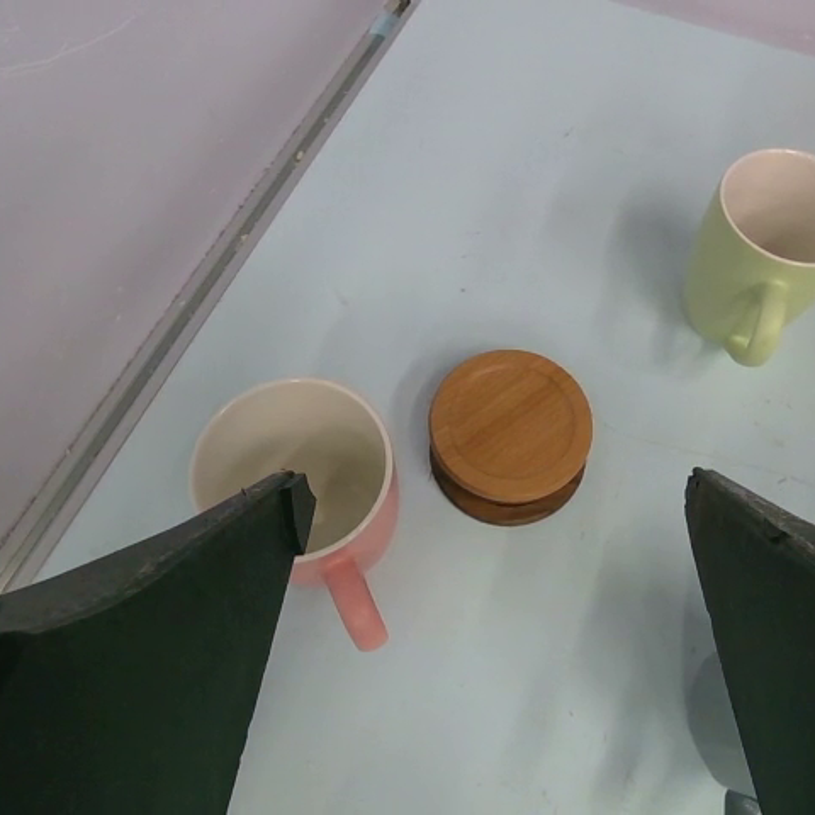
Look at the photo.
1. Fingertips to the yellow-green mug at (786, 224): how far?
32.8 cm.
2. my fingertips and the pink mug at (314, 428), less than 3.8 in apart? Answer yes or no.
No.
